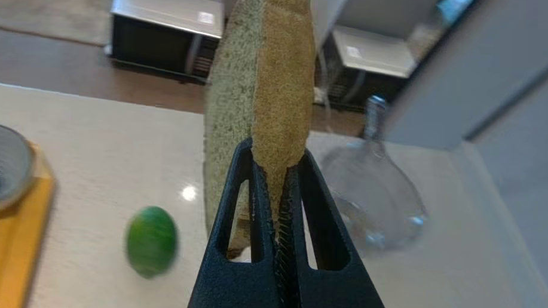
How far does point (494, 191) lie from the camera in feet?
2.294

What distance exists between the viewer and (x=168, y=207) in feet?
1.718

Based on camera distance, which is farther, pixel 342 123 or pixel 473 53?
pixel 342 123

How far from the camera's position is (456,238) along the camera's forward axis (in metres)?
0.647

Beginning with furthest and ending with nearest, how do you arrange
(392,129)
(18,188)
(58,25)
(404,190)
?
(58,25)
(392,129)
(404,190)
(18,188)

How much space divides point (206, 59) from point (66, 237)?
1.415 metres

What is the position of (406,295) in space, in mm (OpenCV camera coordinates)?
(184, 200, 554)

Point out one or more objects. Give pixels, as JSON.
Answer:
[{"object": "bread", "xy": [268, 73]}]

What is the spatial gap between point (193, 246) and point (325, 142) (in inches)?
12.36

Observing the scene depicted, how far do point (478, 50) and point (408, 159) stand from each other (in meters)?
0.234

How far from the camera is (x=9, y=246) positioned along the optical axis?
1.335 feet

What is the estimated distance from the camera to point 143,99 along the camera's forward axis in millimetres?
1621

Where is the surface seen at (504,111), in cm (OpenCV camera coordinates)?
(38.4, -7.0, 68.9)

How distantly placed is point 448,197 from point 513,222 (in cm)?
10.2

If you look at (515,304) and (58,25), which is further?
(58,25)

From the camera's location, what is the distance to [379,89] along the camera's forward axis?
210.6 centimetres

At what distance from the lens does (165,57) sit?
5.691ft

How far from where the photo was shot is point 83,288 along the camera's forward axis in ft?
1.398
